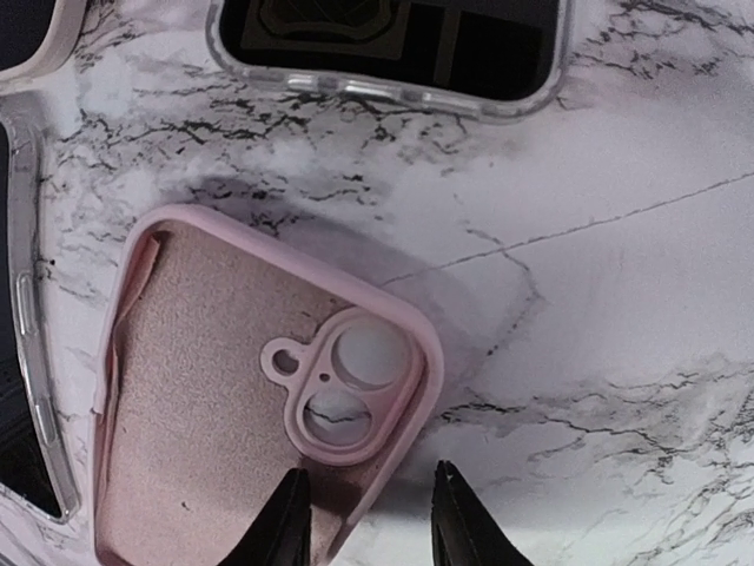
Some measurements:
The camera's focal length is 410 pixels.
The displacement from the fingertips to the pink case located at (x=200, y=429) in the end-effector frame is 4.5 cm to the left, 1.0 cm up and 0.8 cm forward.
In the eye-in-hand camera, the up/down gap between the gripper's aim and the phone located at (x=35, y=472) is 2.3 cm down.
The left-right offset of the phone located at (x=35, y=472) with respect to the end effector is 12.6 cm to the left.
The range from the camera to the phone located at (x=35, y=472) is 10.5 cm.
